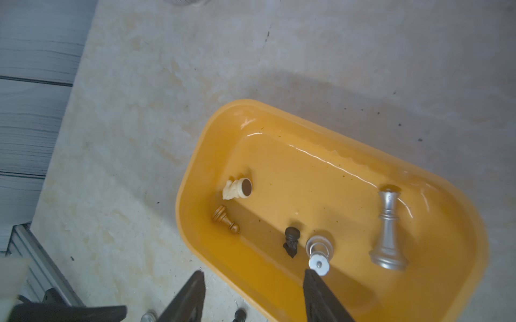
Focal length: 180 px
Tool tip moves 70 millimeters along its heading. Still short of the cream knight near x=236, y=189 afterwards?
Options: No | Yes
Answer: Yes
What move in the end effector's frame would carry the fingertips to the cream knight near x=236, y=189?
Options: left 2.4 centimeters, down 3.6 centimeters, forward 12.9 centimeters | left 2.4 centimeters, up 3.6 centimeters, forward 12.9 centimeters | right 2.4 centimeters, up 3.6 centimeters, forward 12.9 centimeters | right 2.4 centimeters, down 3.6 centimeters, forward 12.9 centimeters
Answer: left 2.4 centimeters, down 3.6 centimeters, forward 12.9 centimeters
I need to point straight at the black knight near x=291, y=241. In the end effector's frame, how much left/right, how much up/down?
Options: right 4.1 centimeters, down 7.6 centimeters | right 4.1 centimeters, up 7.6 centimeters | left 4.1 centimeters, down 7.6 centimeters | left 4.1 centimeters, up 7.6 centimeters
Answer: right 4.1 centimeters, down 7.6 centimeters
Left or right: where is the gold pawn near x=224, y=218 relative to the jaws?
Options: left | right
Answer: left
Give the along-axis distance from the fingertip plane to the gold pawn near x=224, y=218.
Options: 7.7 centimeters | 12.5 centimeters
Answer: 12.5 centimeters
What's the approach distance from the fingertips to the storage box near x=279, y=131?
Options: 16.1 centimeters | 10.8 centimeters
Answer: 16.1 centimeters
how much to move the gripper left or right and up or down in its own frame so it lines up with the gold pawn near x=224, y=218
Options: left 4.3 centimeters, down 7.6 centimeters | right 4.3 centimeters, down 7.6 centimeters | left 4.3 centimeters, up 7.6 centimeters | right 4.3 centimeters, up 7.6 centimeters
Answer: left 4.3 centimeters, down 7.6 centimeters
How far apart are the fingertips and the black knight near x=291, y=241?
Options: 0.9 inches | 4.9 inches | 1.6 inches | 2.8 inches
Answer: 4.9 inches
